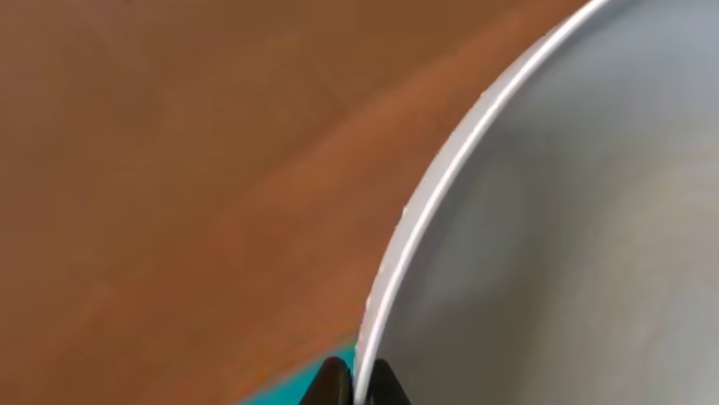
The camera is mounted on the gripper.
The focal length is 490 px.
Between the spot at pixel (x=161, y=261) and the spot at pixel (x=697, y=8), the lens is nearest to the spot at pixel (x=697, y=8).
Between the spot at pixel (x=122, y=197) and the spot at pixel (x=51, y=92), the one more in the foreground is the spot at pixel (x=51, y=92).
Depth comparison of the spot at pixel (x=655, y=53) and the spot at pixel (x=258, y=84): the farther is the spot at pixel (x=258, y=84).
